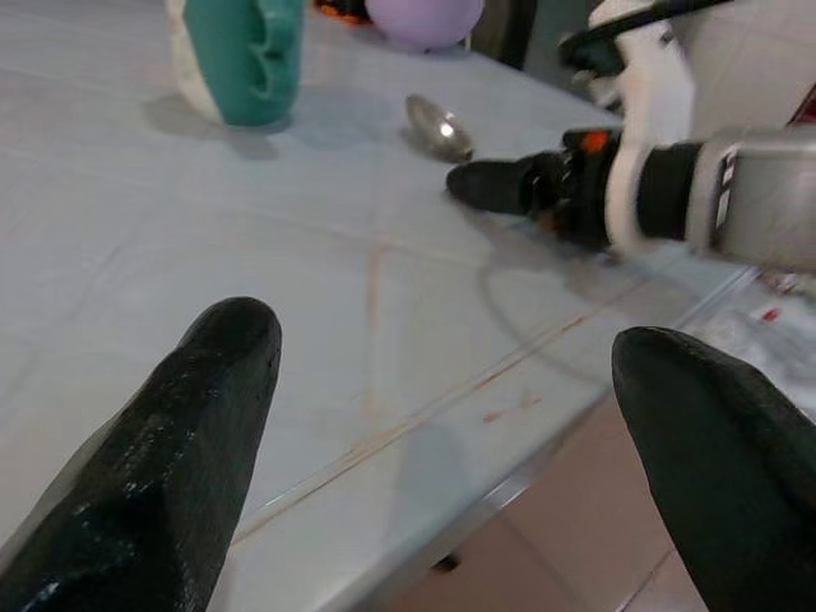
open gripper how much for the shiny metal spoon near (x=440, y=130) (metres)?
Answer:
The shiny metal spoon near (x=440, y=130) measures 0.028 m across.
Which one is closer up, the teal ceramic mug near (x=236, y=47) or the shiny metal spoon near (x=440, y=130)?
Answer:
Of the teal ceramic mug near (x=236, y=47) and the shiny metal spoon near (x=440, y=130), the lower depth value goes to the teal ceramic mug.
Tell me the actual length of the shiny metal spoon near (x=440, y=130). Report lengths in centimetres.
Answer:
Lengthwise, the shiny metal spoon near (x=440, y=130) comes in at around 5.5 cm.
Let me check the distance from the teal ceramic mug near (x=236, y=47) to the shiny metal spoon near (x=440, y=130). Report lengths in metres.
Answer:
Straight-line distance, the teal ceramic mug near (x=236, y=47) to the shiny metal spoon near (x=440, y=130): 0.134 m.
